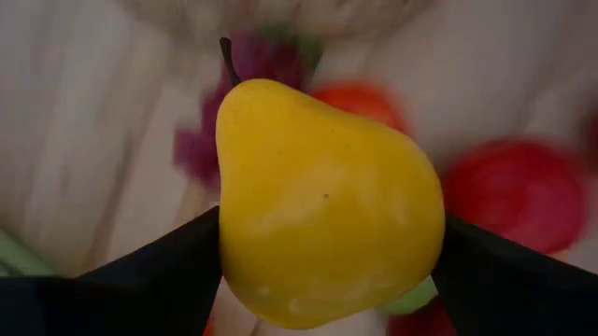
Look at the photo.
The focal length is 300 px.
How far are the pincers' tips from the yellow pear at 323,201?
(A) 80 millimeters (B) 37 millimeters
B
